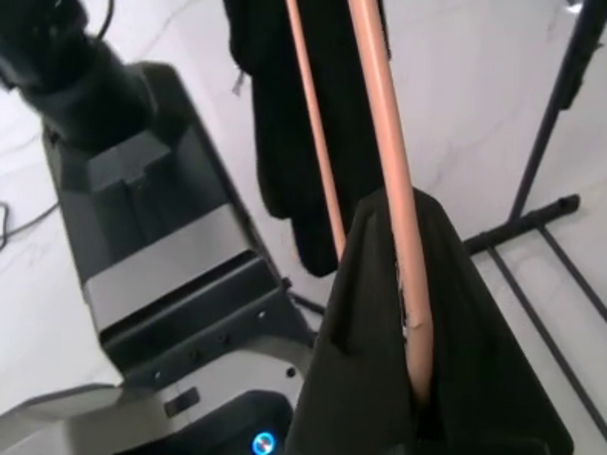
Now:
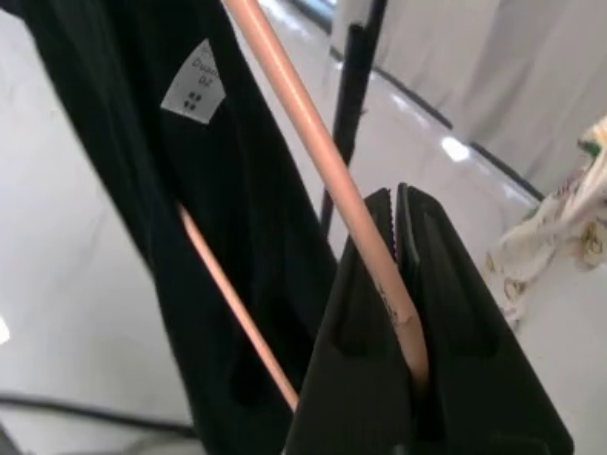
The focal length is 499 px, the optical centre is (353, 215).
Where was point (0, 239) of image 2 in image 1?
[246, 147]
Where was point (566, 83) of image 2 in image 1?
out of view
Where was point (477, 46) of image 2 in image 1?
out of view
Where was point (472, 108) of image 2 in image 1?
out of view
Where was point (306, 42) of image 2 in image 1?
out of view
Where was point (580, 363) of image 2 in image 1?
out of view
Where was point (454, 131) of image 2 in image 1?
out of view
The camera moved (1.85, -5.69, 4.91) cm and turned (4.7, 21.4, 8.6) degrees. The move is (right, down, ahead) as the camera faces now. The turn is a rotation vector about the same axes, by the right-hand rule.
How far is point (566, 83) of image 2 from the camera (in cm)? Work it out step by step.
Same point in image 1: out of view, so can't triangulate
Depth by eye ≈ 135.9 cm
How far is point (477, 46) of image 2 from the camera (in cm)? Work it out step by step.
Same point in image 1: out of view, so can't triangulate
Depth by eye ≈ 145.4 cm
